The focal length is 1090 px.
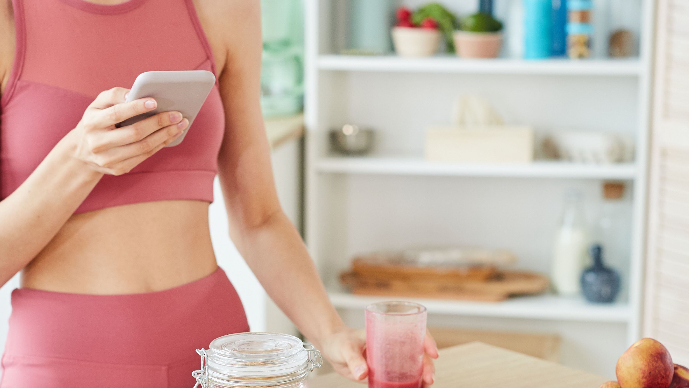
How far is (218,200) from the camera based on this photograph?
9.41 ft

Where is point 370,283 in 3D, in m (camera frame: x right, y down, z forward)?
(0.08, 0.27, 3.25)

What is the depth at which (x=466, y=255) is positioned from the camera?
326 cm

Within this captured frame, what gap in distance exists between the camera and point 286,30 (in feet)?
10.5

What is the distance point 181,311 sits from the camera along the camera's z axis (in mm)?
1410

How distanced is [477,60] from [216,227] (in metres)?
0.90

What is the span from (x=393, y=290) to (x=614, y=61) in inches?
35.2

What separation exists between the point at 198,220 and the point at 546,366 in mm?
521

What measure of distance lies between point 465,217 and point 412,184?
0.19 meters

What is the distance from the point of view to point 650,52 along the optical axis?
121 inches

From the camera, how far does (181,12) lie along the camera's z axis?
57.4 inches

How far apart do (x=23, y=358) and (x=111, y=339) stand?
0.12 metres

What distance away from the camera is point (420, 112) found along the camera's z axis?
3.40m

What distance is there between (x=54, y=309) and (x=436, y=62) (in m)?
1.93

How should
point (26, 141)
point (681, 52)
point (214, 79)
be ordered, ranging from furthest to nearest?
point (681, 52) → point (26, 141) → point (214, 79)

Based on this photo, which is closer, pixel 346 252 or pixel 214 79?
pixel 214 79

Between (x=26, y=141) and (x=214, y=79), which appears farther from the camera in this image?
(x=26, y=141)

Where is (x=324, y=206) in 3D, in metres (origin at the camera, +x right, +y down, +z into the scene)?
(-0.06, 0.04, 3.40)

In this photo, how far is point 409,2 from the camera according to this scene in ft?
10.9

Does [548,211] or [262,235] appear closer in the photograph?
[262,235]

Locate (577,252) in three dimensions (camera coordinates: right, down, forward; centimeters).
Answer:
(68, 17, 325)

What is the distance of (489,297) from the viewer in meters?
3.18

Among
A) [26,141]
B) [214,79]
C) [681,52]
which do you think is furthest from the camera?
[681,52]
